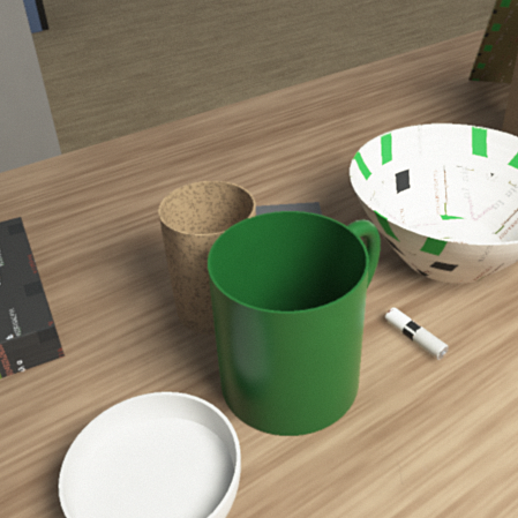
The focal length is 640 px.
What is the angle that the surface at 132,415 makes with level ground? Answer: 81 degrees.
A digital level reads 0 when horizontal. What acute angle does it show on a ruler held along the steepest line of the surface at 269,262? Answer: 90 degrees.
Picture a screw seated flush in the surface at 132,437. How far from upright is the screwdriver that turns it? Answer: 0 degrees.
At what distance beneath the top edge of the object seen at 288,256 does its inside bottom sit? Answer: 86 millimetres.
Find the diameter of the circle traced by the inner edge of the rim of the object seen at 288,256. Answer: 79 millimetres.
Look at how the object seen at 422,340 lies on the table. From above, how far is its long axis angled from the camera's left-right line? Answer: 53 degrees.
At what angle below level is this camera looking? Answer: 39 degrees.
